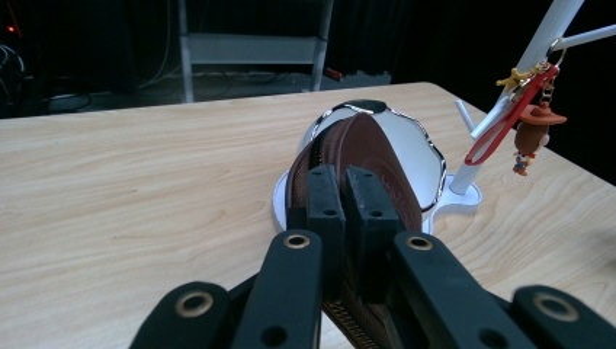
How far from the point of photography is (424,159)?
30.1 cm

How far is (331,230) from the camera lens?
78 millimetres

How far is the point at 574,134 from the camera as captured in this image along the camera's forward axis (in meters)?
0.779

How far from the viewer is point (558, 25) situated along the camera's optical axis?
26.6cm

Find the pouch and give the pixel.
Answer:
(374, 146)

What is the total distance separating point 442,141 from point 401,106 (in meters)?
0.117

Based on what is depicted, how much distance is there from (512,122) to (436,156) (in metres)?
0.082

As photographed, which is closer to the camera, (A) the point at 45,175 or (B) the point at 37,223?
(B) the point at 37,223

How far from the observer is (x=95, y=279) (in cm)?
24.2

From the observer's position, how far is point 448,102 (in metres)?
0.648

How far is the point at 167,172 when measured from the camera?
1.150ft

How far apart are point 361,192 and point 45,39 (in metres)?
2.016

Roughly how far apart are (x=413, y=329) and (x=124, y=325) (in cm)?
22.9

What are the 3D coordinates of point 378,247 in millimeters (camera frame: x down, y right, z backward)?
(18, 18, -78)

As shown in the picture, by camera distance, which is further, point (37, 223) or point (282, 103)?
point (282, 103)

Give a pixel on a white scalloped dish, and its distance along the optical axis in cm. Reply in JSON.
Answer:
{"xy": [424, 154], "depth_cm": 30.3}

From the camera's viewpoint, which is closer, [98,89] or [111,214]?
[111,214]

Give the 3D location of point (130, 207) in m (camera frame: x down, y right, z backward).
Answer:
(0.032, -0.171, -0.303)

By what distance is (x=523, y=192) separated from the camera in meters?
0.430
